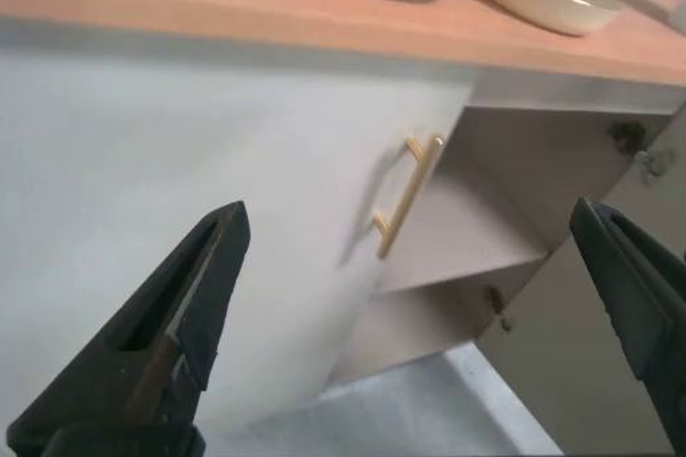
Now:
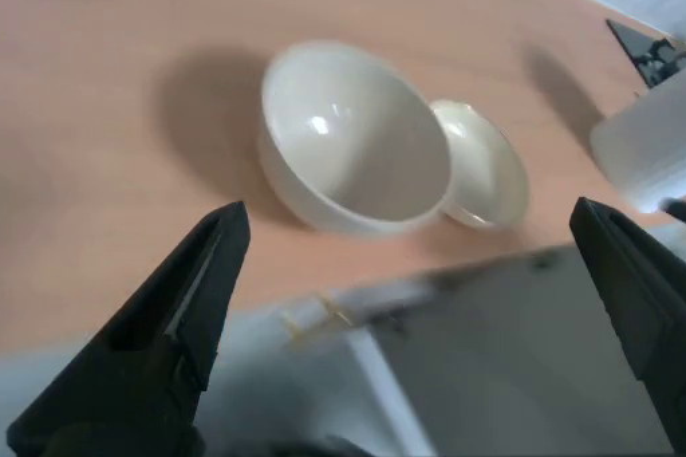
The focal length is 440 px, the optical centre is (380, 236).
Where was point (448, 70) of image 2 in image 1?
out of view
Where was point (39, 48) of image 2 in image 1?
out of view
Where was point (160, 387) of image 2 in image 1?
on the gripper
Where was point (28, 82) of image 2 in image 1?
out of view
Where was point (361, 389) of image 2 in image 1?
[480, 414]
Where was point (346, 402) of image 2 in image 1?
[467, 430]
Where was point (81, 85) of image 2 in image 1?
out of view
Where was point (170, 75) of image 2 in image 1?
out of view
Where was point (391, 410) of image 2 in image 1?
[522, 438]
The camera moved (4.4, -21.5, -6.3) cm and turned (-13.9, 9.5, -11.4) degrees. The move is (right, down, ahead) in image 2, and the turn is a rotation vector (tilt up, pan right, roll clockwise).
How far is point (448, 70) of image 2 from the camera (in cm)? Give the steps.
In image 1: out of view, so can't triangulate
Depth by eye ≈ 50.5 cm
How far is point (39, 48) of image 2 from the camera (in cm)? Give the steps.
In image 1: out of view, so can't triangulate
Depth by eye ≈ 24.3 cm
